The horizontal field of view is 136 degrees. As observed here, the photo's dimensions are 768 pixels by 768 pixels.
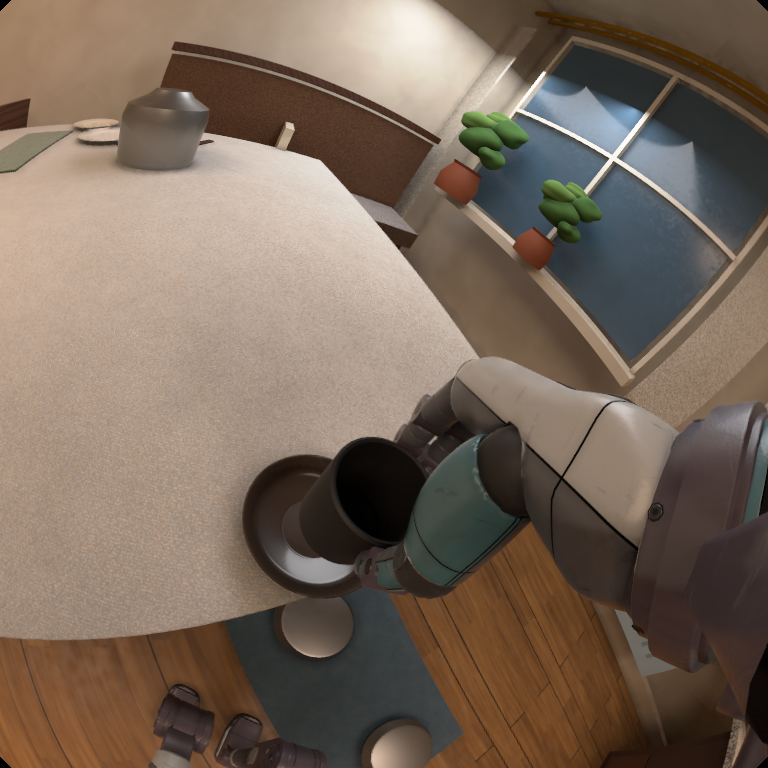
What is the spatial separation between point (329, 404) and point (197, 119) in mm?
948

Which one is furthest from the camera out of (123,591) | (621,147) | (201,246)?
(621,147)

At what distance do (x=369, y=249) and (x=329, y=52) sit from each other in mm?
1696

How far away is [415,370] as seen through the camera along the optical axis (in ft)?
2.031

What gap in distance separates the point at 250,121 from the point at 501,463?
6.925 ft

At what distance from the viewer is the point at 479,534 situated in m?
0.090

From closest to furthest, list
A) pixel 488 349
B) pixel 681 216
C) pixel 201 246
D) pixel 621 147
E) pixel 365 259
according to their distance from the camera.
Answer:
pixel 201 246, pixel 365 259, pixel 681 216, pixel 621 147, pixel 488 349

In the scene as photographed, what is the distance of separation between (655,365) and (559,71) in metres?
2.071

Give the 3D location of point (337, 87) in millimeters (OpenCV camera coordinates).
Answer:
(-270, -1720, 1298)

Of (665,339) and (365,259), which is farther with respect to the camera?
(665,339)

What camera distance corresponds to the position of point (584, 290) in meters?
1.456

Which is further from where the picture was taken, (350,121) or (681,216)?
(350,121)

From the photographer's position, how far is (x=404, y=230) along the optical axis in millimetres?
1963

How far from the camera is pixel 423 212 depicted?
2636 millimetres

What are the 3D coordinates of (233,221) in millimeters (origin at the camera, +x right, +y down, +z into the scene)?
(-363, -391, 651)

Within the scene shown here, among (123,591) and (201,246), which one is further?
(201,246)

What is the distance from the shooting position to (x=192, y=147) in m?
0.687

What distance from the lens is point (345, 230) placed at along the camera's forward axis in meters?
0.916

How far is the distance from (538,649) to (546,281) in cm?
190.3

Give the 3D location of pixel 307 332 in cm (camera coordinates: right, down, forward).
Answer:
(-13.0, -8.8, 53.4)

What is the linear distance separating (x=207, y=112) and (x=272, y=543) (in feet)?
3.756

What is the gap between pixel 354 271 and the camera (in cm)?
76.1

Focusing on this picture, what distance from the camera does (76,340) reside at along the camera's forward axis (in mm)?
291
